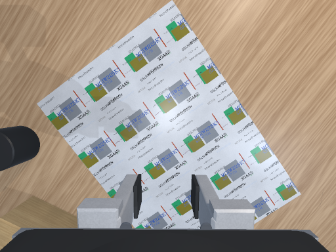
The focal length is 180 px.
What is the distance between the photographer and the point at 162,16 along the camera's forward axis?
0.709ft

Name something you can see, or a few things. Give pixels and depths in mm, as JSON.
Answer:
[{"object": "cylinder", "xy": [17, 145], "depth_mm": 199}, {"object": "block", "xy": [34, 218], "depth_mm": 213}]

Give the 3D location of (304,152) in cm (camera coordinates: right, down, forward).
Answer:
(17.8, 3.5, 23.5)

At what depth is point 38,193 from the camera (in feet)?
0.797

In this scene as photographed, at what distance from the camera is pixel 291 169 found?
237mm

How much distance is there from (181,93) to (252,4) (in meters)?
0.133

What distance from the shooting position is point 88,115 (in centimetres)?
23.0

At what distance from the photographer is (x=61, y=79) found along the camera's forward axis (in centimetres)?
22.5

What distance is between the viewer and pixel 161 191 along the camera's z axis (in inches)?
9.51

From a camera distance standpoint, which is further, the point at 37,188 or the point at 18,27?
the point at 37,188

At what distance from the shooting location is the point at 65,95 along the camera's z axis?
0.746ft

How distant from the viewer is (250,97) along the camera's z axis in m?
0.227

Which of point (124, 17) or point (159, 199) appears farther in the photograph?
point (159, 199)

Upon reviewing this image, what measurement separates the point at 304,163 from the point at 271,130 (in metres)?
0.063

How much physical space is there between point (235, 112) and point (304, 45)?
11.4 centimetres

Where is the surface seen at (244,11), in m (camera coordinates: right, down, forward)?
(0.091, -0.137, 0.215)

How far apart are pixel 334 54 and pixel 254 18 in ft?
0.351
